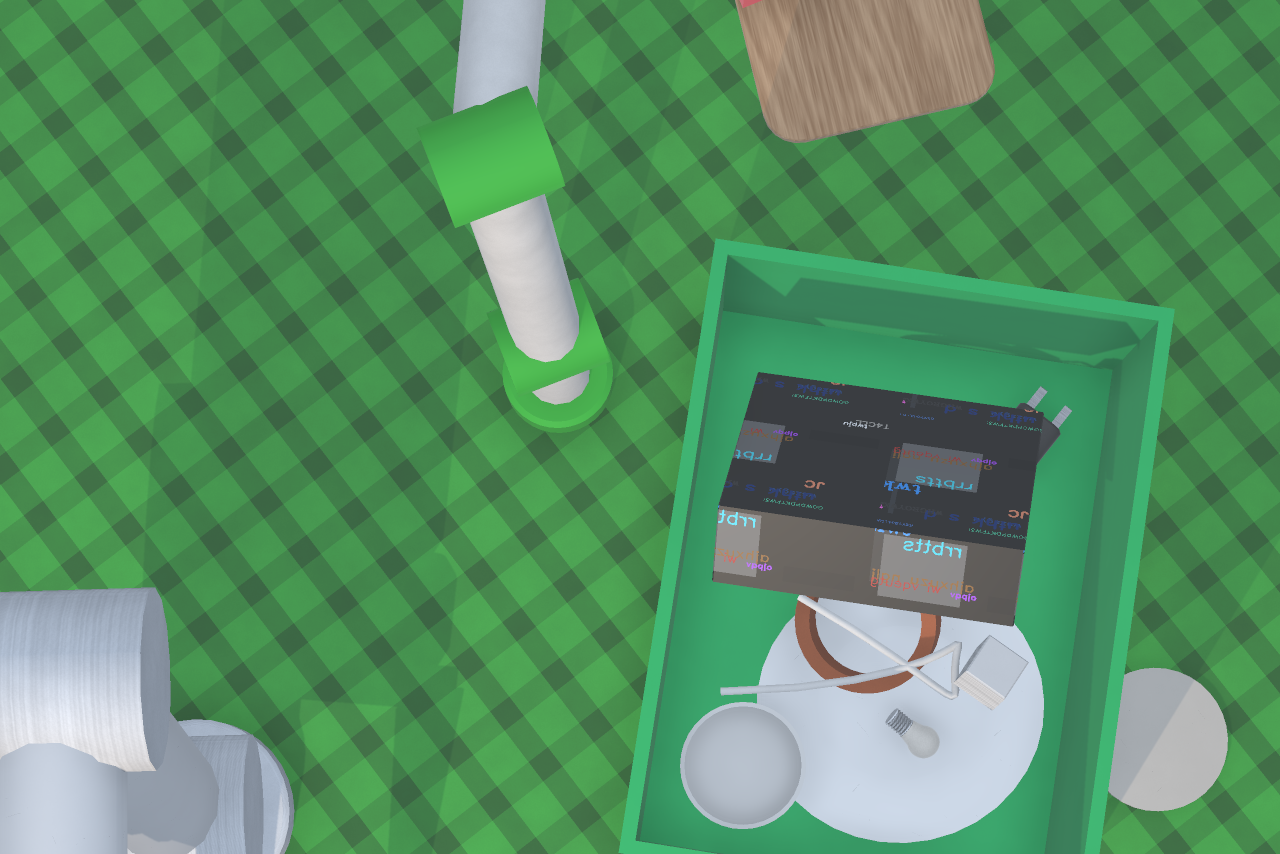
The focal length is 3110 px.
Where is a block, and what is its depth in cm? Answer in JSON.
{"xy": [991, 672], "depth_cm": 202.4}
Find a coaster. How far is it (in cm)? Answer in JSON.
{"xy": [1166, 741], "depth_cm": 218.8}
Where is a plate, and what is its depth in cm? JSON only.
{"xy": [873, 758], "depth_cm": 214.9}
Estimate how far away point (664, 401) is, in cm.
222.8
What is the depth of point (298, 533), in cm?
221.9
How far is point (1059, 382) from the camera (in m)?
2.223
